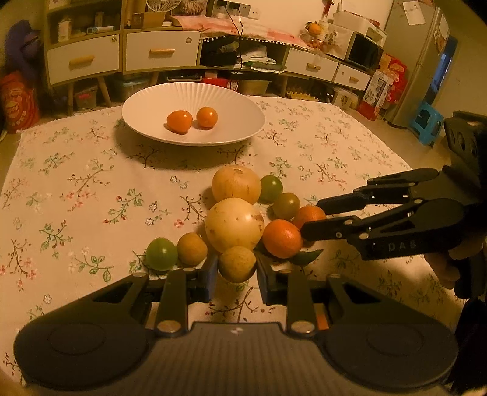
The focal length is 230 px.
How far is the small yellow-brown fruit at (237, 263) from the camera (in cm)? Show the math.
Actual size ~ 2.6 cm
Endpoints: (236, 283), (238, 246)
Apparent size = sqrt((238 - 236)**2 + (283 - 246)**2) = 37 px
Distance from the camera = focal length * actual size / apparent size = 230 * 2.6 / 37 = 16.2 cm
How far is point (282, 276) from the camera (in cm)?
11.1
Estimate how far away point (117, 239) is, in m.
0.19
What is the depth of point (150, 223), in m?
0.21
